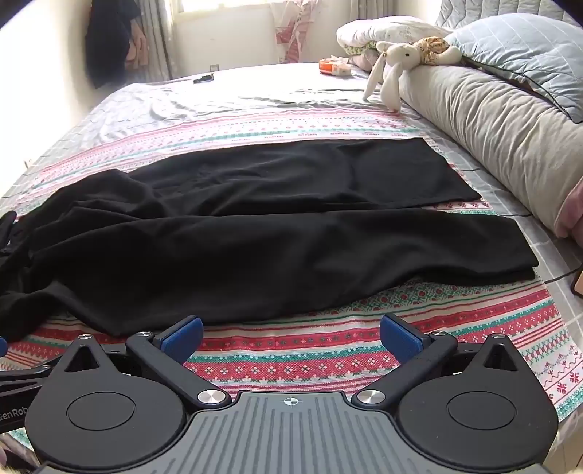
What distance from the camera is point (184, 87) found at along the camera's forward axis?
3.322 feet

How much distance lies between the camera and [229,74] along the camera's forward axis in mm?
1139

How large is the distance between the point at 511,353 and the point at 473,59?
0.74 m

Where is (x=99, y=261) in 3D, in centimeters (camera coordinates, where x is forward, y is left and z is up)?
(24.2, 21.1, -0.8)

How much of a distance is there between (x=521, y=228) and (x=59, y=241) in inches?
26.39

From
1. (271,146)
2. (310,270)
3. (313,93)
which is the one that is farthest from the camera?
(313,93)

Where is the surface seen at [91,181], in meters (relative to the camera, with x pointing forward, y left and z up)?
(0.370, 0.354, 0.127)

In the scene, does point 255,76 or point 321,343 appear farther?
point 255,76

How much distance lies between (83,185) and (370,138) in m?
0.55

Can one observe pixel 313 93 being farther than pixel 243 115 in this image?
Yes

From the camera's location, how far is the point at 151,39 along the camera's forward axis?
5.278 ft

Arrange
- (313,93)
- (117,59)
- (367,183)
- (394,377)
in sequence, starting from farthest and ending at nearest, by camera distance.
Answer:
(117,59), (313,93), (367,183), (394,377)

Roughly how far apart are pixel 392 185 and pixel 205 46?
2517mm

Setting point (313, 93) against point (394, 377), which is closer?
point (394, 377)

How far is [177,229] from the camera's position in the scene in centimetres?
26.2

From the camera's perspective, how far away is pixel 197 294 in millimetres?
256

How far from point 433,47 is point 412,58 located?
0.08 metres

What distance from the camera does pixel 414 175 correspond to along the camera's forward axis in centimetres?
40.6

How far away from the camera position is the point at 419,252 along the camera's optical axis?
289 mm

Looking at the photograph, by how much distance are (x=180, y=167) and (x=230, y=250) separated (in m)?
0.25

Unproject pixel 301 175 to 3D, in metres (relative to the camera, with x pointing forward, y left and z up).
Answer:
(0.392, -0.010, 0.115)

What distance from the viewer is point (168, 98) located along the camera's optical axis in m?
0.89

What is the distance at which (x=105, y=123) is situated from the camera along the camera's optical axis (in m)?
0.81
